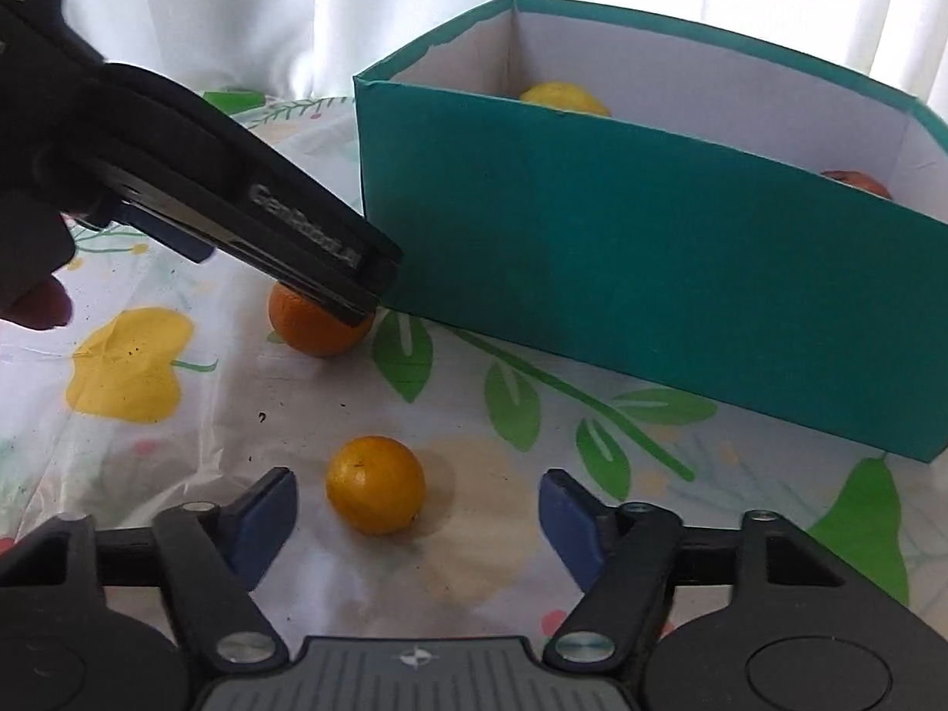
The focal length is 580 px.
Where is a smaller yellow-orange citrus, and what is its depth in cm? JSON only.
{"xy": [375, 479], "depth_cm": 17.0}
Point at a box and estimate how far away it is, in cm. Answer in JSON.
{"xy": [674, 239], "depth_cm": 17.5}
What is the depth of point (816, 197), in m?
0.140
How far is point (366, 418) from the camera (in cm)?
21.9
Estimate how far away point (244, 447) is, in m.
0.208
